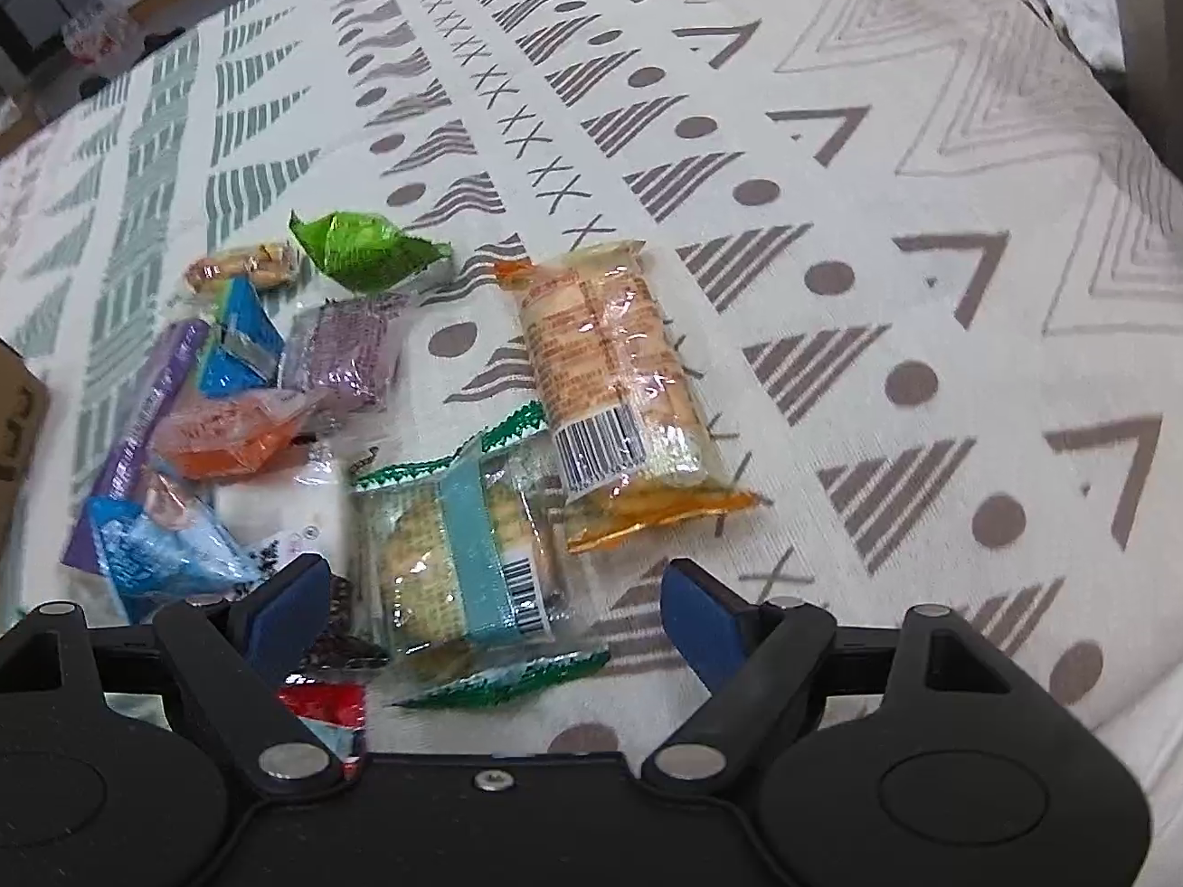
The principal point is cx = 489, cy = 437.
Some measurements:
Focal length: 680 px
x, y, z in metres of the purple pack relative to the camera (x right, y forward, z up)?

[-0.118, 0.233, 0.019]

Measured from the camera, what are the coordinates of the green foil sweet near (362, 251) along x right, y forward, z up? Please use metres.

[-0.045, 0.228, 0.053]

